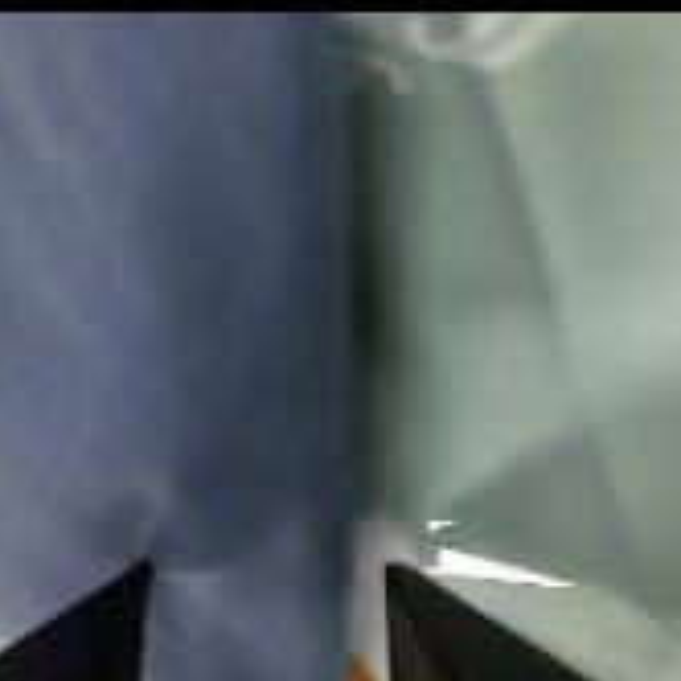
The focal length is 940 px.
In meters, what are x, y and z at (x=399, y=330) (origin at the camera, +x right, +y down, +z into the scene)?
(0.010, -0.002, 0.157)

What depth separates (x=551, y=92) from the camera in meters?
0.12

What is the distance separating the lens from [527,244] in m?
0.13

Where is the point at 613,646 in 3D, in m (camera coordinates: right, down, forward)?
(0.046, 0.051, 0.159)

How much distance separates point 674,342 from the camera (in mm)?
126

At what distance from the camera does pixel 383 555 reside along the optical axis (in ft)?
0.62

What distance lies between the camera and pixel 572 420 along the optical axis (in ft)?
0.47

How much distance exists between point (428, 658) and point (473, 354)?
0.05 metres

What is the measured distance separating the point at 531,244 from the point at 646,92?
0.03 meters

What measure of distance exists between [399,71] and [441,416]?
0.06m

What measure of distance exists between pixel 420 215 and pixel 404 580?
75 mm

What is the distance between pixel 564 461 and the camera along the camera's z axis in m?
0.15

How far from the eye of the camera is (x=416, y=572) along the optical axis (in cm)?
18.6

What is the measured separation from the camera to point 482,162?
13.3 centimetres

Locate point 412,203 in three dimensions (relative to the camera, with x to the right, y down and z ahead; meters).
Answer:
(0.011, -0.020, 0.144)

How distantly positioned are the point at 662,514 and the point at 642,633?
26 mm

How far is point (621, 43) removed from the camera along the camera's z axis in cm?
11.4
